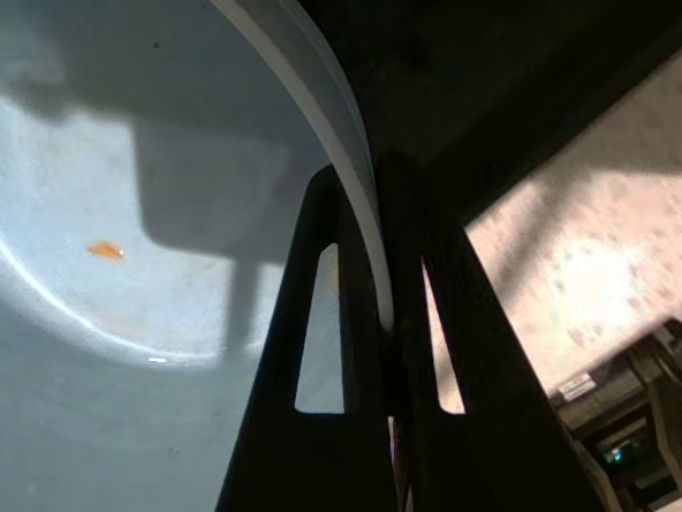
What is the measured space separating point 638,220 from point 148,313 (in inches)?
4.90

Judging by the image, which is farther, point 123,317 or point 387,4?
point 123,317

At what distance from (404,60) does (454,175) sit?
0.097ft

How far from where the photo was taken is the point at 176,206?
18.2 centimetres

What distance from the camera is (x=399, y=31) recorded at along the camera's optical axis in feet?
0.534

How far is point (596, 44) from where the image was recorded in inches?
6.21

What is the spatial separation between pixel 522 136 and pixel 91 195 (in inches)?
4.13

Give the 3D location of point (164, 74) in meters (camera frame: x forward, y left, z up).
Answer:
(0.165, 0.040, 0.041)

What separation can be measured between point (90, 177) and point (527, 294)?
0.112m

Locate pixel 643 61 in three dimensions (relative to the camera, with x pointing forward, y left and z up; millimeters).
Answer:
(157, -64, 41)

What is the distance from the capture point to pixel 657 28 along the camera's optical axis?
155 millimetres

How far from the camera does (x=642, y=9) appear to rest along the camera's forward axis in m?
0.153

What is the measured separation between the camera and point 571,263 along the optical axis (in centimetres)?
18.2

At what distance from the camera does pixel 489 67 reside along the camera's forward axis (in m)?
0.163

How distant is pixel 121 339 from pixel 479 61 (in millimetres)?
116

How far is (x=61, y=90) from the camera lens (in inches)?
6.72

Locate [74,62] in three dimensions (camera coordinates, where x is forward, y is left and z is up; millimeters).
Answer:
(167, 62, 45)

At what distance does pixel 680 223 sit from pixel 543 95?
0.045 m

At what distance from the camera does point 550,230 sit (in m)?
0.179
